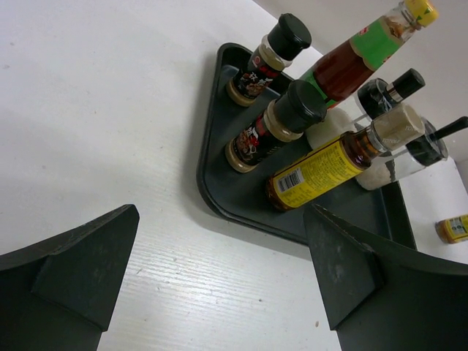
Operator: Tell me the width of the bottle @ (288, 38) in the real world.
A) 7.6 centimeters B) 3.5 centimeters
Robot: B
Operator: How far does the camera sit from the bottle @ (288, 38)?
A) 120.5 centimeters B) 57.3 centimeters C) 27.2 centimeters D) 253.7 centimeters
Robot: C
